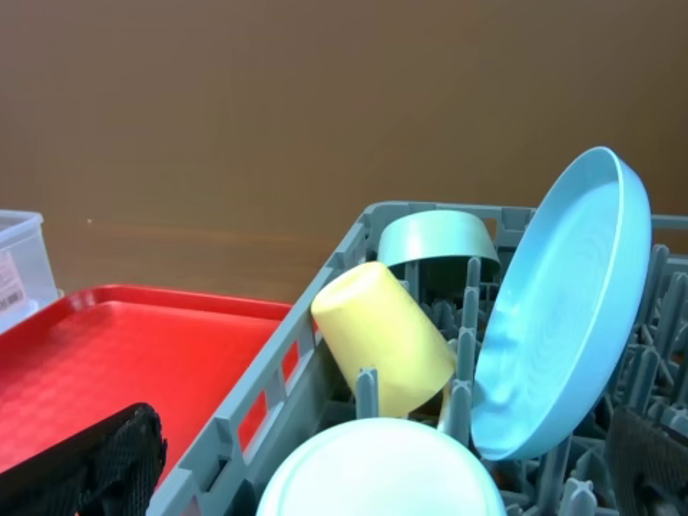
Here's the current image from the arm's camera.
**Question:** Find the depth of the surface at (136, 353). Write numbers in words.
**Answer:** forty-four centimetres

**Question:** Work out how far the surface at (433, 496) is from the camera's viewpoint. Write numbers in words.
**Answer:** seventeen centimetres

**Question:** distance from camera to the surface at (260, 83)? Write numbers in words.
**Answer:** sixty-one centimetres

**Question:** What's the length of the vector from the surface at (445, 132) to the surface at (433, 496)? Write numbers in words.
**Answer:** forty-eight centimetres

**Question:** What's the camera depth reading for the surface at (591, 356)? Write numbers in words.
**Answer:** eighteen centimetres

**Question:** Please report the distance between the lens and the surface at (244, 453). Write numbers in words.
**Answer:** twenty-five centimetres

